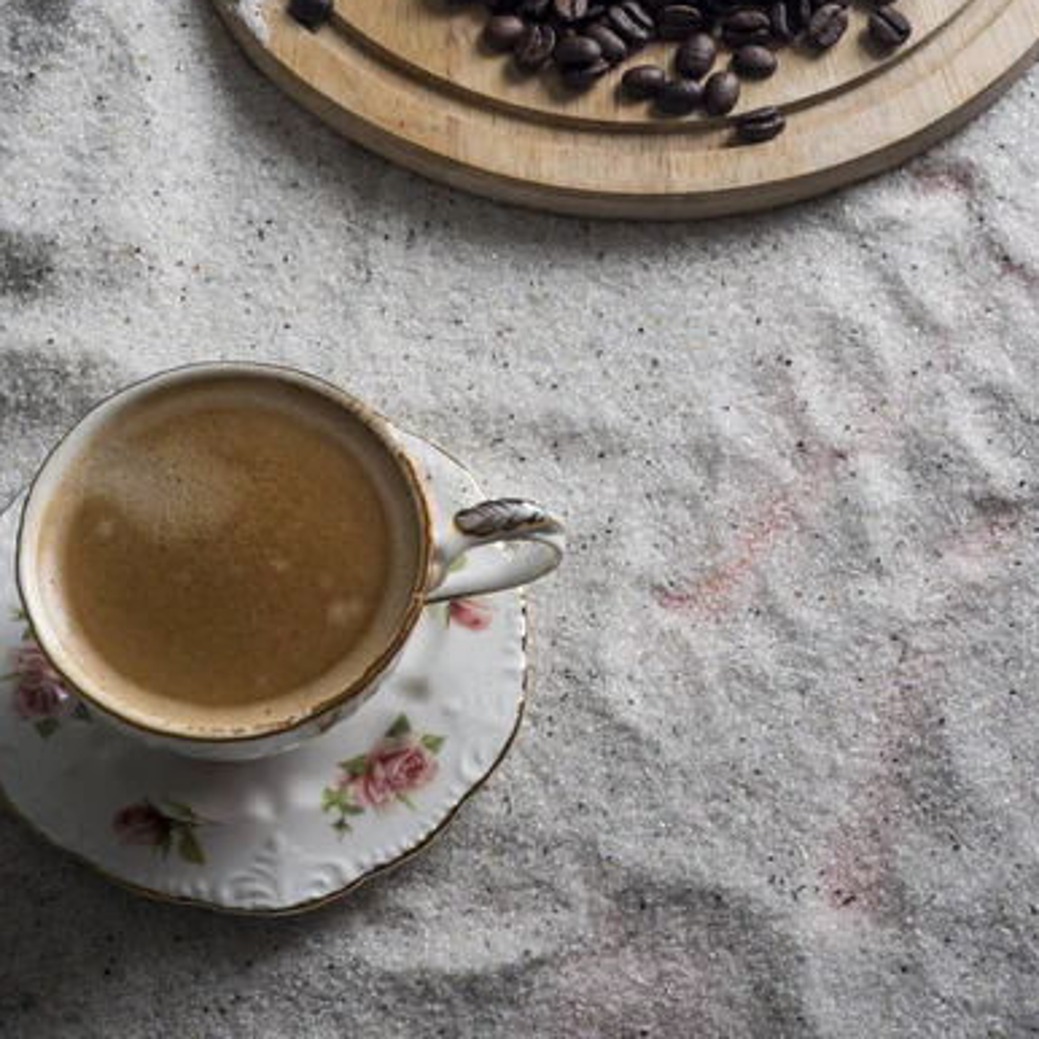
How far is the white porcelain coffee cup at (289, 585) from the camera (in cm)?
50.1
